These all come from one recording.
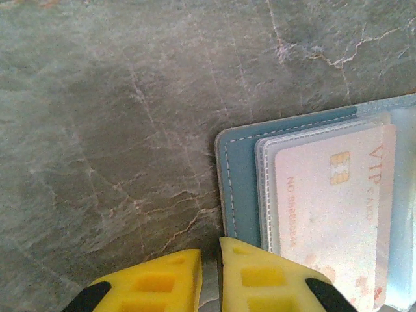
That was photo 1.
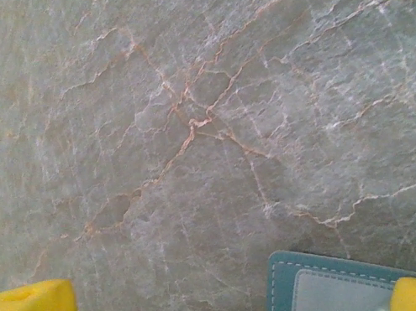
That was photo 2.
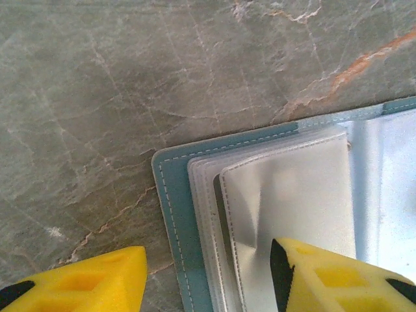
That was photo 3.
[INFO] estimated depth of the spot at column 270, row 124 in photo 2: 0.123 m.
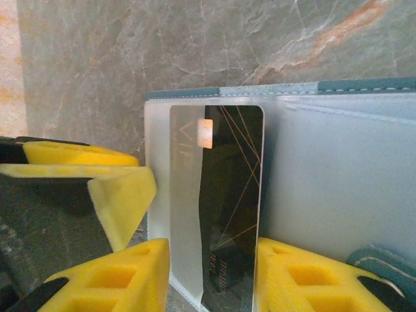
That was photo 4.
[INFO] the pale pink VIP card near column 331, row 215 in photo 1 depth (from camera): 0.094 m.
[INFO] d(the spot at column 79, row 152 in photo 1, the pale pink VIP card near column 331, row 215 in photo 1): 0.089 m.
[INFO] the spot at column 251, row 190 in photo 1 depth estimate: 0.089 m.
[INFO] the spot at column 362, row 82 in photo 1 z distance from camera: 0.102 m.
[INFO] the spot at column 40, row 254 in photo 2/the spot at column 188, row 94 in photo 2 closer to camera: The spot at column 188, row 94 in photo 2.
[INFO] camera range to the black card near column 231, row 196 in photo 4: 0.090 m.
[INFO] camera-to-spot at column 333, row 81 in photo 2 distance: 0.105 m.
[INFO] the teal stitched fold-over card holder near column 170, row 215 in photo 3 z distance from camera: 0.100 m.
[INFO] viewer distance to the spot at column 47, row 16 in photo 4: 0.297 m.
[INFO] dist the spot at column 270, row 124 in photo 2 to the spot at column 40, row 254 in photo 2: 0.263 m.
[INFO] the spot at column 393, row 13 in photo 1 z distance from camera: 0.100 m.
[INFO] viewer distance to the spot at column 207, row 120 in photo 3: 0.096 m.
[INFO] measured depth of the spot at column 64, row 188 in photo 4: 0.091 m.
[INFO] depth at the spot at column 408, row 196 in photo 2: 0.090 m.
